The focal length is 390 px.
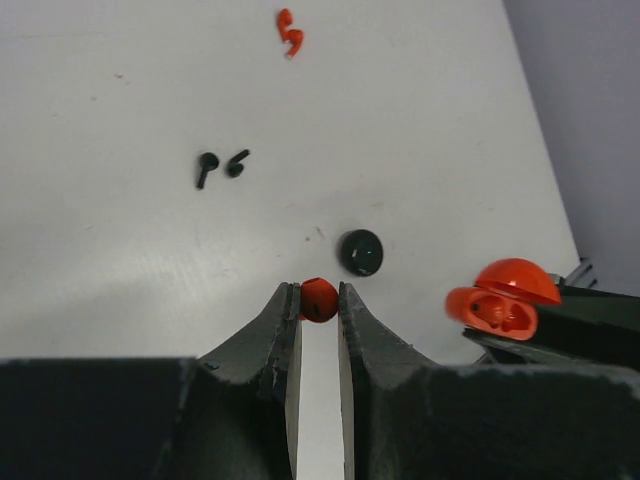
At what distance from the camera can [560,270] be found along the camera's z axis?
64.0 centimetres

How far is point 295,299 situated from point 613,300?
194mm

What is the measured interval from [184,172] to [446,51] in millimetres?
407

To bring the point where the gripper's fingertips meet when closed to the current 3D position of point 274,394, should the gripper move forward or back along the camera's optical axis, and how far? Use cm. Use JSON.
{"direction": "back", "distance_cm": 8.3}

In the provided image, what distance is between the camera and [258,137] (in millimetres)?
366

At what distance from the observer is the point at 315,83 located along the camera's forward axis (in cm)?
40.7

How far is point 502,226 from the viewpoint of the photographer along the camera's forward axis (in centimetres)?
56.3

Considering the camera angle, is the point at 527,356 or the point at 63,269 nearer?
the point at 527,356

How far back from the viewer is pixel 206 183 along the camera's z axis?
1.098 feet

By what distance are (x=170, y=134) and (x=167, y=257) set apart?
4.00 inches

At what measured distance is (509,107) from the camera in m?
0.604

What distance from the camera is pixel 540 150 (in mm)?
643

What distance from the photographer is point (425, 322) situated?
45.9 cm

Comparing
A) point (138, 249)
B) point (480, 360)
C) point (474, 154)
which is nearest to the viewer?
point (138, 249)

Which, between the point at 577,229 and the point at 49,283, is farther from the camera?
the point at 577,229

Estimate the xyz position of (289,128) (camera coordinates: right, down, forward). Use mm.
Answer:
(-30, -113, 385)

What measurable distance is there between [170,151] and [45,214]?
0.333ft

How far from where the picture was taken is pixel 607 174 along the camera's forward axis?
0.636m

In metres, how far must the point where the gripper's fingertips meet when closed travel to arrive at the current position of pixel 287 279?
0.221

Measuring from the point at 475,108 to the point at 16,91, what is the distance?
0.525 meters

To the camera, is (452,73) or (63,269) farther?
(452,73)

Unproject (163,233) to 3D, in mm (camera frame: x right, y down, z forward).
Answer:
(-125, -8, 312)

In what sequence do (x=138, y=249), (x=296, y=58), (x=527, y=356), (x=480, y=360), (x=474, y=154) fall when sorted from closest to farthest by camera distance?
(x=527, y=356), (x=138, y=249), (x=296, y=58), (x=480, y=360), (x=474, y=154)

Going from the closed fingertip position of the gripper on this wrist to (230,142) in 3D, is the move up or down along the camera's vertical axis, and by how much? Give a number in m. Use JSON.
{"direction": "up", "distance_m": 0.109}

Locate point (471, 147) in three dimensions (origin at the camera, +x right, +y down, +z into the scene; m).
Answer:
(0.209, -0.134, 0.541)

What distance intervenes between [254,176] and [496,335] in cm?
24.2

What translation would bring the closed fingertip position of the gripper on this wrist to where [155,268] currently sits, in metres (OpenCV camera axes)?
(-0.129, 0.001, 0.156)
